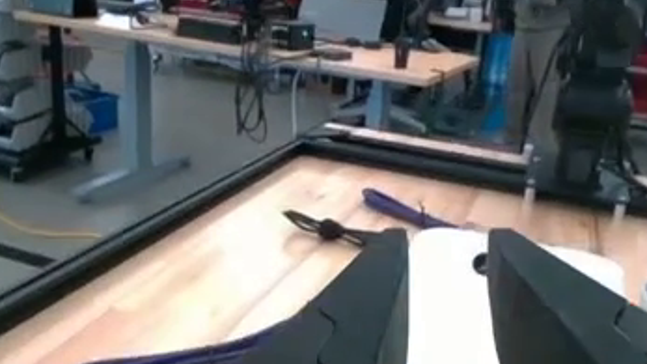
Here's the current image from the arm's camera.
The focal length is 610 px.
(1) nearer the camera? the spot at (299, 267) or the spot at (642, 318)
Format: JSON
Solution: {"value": "spot at (642, 318)"}
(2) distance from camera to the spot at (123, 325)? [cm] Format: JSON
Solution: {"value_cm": 44.3}
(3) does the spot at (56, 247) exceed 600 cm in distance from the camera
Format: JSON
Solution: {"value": false}
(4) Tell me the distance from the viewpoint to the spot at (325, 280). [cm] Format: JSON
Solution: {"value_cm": 51.5}
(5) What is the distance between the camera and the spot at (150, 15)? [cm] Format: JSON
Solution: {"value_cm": 281.5}
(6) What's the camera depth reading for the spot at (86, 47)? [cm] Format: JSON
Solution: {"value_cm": 327.9}
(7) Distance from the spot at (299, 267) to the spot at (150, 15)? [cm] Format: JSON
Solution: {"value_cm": 254.4}
